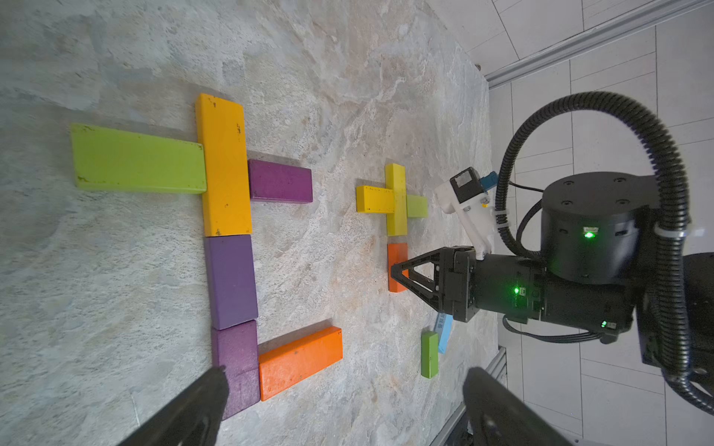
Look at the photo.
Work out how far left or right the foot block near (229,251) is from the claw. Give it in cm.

left 8.2

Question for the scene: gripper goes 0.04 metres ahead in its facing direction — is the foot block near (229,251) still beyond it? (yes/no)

yes

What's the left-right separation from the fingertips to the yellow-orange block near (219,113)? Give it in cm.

left 8.7

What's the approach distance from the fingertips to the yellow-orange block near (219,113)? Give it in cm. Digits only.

12.6

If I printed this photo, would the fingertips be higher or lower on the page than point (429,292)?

lower

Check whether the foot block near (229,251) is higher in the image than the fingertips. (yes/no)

yes

